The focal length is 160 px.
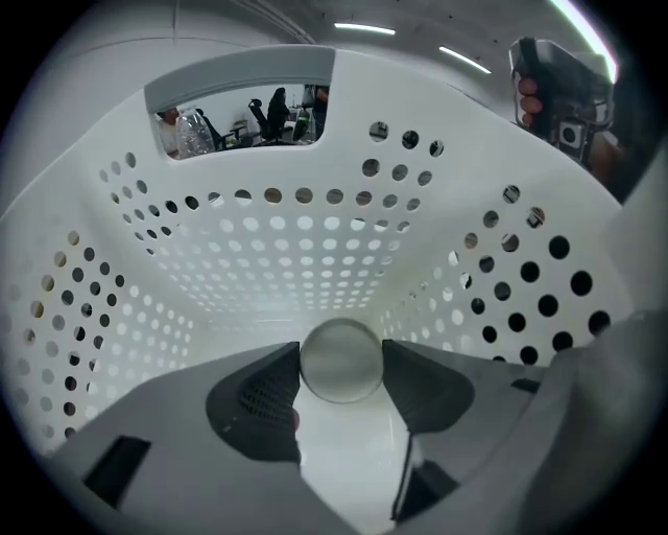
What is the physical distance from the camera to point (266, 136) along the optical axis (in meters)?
2.478

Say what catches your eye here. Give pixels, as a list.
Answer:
- basket wall (282,251)
- round pale cup (339,359)
